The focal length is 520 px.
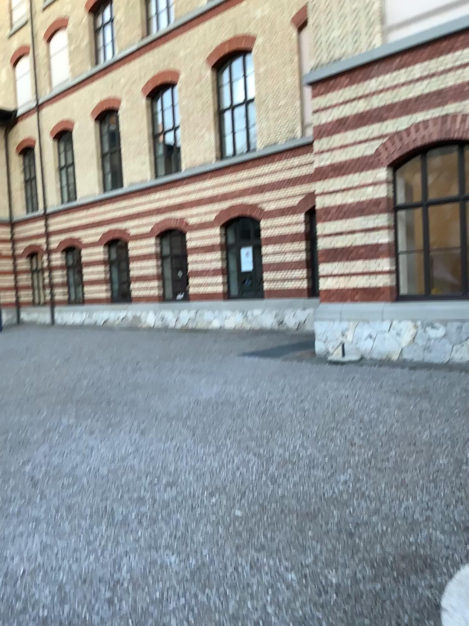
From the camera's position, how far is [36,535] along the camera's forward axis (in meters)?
3.30

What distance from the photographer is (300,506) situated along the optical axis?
137 inches

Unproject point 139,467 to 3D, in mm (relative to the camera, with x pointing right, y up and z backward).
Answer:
(-792, -1351, -4367)

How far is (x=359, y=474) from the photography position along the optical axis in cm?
394

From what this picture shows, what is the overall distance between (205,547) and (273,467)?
4.23 feet

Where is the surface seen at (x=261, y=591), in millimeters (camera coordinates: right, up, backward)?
(139, -1419, -2584)

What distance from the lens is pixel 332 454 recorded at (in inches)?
172

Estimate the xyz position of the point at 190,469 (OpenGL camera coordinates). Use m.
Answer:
(-0.35, -1.34, -4.26)

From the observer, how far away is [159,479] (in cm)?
409

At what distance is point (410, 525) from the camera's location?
3.13m

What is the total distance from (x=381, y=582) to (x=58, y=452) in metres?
3.23

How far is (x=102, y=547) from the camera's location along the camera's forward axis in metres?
3.09

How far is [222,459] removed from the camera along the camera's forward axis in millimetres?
4441

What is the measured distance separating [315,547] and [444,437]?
6.86ft

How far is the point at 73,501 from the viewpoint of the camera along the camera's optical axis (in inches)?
148
